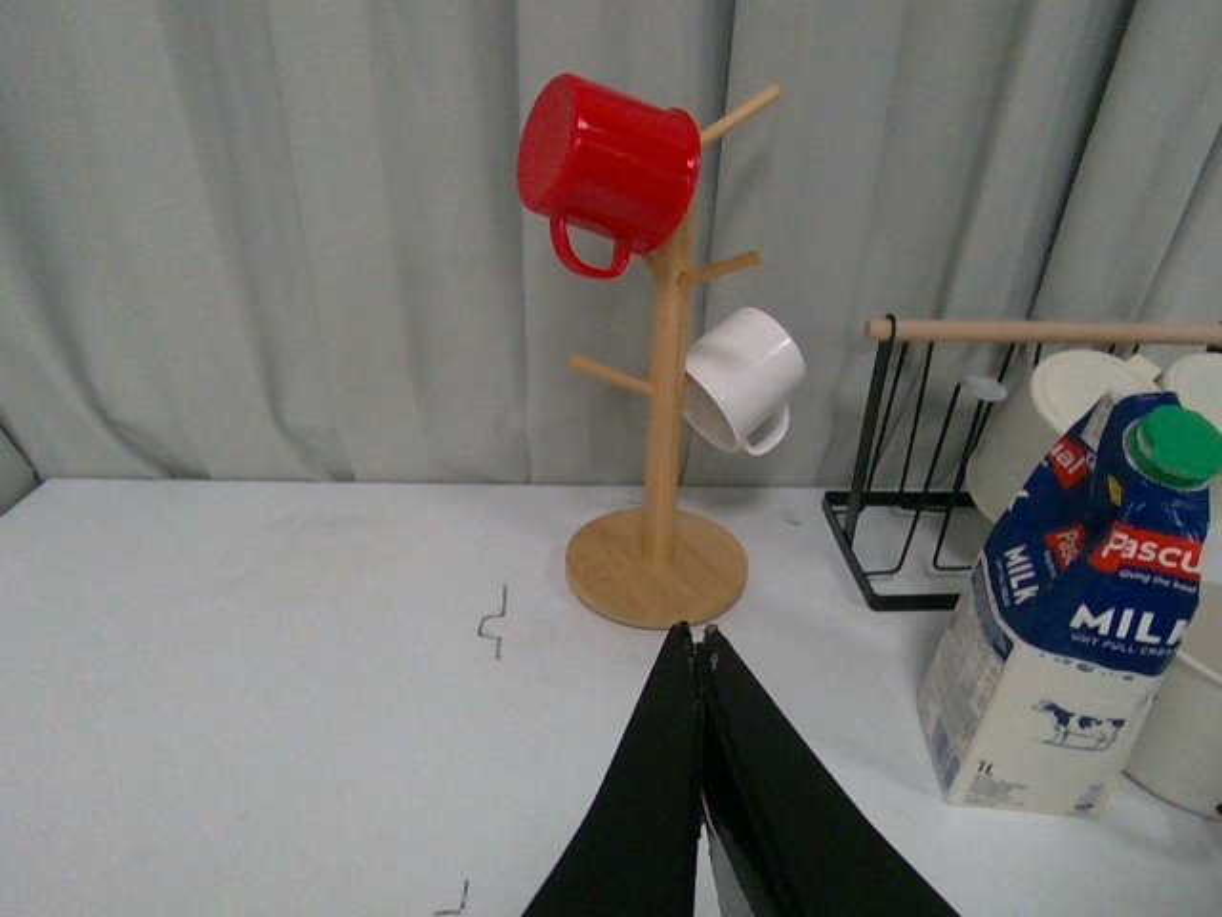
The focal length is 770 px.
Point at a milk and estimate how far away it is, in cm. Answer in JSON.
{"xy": [1066, 612], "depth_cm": 30.0}
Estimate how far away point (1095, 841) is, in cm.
36.5
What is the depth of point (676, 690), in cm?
8.3
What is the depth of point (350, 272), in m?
0.501
